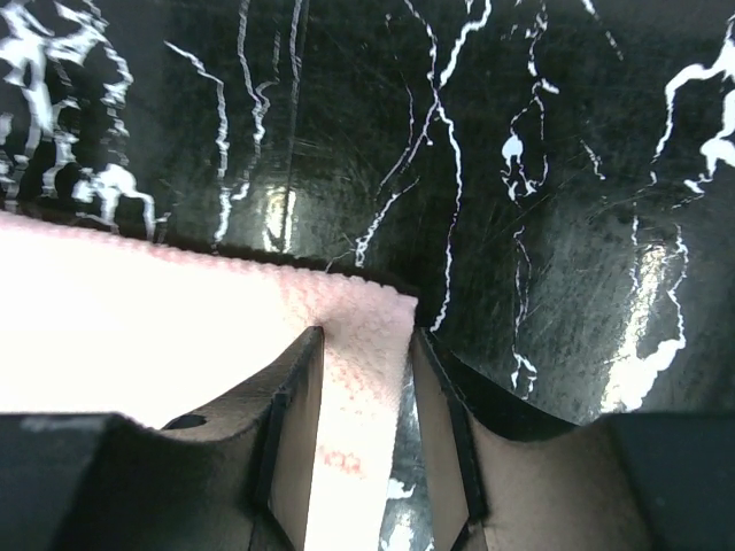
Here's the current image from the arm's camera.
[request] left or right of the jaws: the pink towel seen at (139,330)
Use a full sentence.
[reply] With respect to the fingers, the pink towel seen at (139,330) is located on the left.
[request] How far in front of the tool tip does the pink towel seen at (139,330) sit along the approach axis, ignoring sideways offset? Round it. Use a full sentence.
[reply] In the gripper's forward direction, the gap from the tips to the pink towel seen at (139,330) measures 0.01 m.
